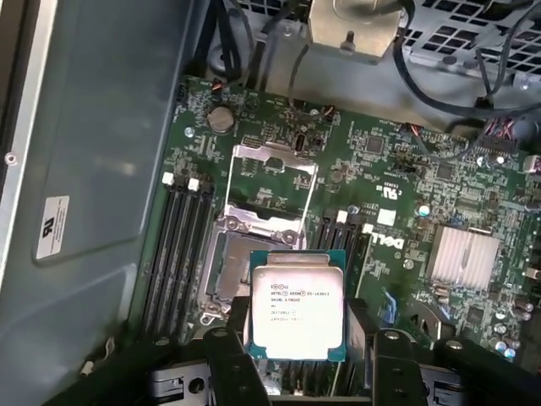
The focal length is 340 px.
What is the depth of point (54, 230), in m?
0.16
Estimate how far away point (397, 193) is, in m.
0.26
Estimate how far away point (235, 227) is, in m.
0.26
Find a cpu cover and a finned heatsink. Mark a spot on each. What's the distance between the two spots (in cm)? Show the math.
Cpu cover: at (272, 150), depth ≈ 26.5 cm
Finned heatsink: at (461, 254), depth ≈ 25.2 cm
Difference across the image ≈ 16.4 cm
Depth difference = 26.5 - 25.2 = 1.3 cm
Distance = sqrt(difference across the image^2 + depth difference^2) = sqrt(16.4^2 + 1.3^2) = 16.5 cm
